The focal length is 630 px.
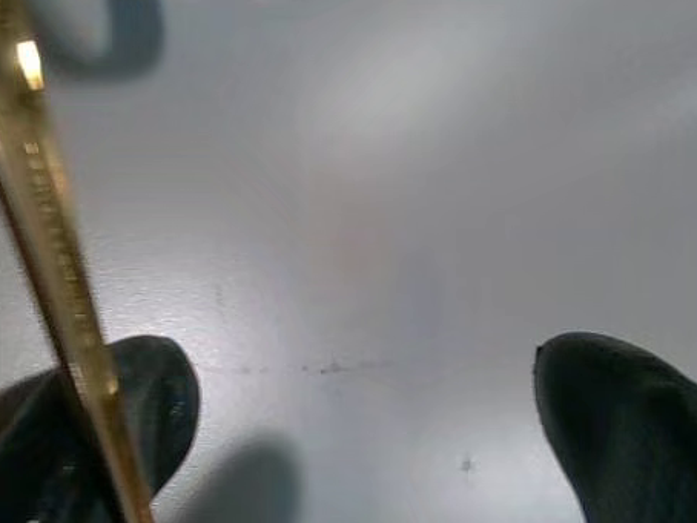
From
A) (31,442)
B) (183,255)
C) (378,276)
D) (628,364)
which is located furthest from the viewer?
(378,276)

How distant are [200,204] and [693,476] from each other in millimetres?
89

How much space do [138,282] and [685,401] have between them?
0.269ft

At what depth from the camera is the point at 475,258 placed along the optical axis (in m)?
0.168

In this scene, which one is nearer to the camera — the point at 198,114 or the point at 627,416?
the point at 627,416

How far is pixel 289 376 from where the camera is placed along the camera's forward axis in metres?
0.121

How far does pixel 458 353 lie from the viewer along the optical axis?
155 mm

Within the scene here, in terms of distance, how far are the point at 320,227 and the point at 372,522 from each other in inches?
2.47

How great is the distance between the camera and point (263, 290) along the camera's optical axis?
4.82 inches

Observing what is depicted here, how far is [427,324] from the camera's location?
151 millimetres

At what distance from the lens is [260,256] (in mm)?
124

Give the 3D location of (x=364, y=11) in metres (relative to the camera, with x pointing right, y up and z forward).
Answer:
(0.004, 0.064, 0.165)

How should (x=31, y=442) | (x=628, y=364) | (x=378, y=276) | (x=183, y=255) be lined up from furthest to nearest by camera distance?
(x=378, y=276) → (x=183, y=255) → (x=628, y=364) → (x=31, y=442)

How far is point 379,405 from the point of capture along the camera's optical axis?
0.135 metres

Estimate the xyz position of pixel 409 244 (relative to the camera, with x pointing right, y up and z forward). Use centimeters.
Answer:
(1.5, 0.4, 15.4)

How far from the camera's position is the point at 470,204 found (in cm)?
17.3

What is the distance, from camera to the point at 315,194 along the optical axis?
138 mm

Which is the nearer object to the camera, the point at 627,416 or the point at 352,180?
the point at 627,416

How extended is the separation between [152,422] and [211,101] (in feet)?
0.233

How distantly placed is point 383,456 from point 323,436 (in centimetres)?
1.7

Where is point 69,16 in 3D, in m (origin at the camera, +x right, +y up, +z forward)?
(-0.048, 0.042, 0.107)

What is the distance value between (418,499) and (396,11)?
5.00 inches

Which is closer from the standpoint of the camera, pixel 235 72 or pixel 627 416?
pixel 627 416
